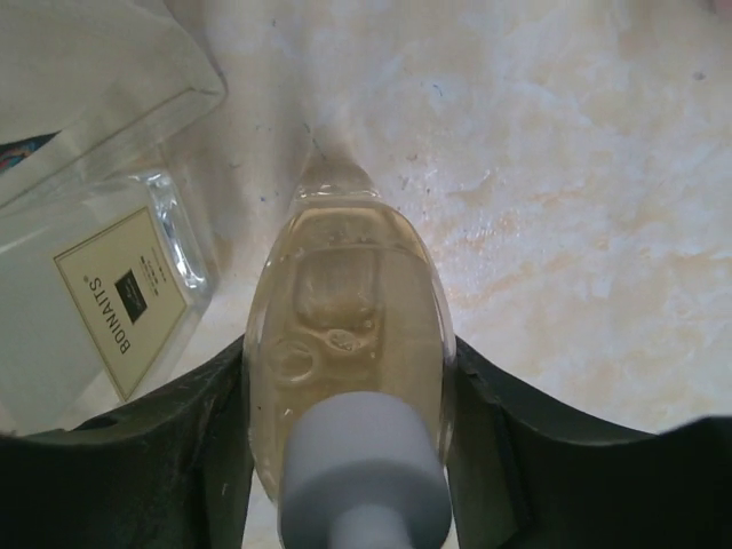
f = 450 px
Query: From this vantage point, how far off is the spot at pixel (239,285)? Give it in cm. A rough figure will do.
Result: 24 cm
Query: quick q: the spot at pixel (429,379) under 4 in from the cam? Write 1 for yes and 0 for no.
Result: 0
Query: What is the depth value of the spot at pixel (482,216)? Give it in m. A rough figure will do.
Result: 0.24 m
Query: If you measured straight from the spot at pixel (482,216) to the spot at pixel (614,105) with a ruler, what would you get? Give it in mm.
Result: 88 mm
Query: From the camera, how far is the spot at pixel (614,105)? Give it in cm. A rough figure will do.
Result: 23 cm
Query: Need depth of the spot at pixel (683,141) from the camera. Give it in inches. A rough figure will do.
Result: 9 in
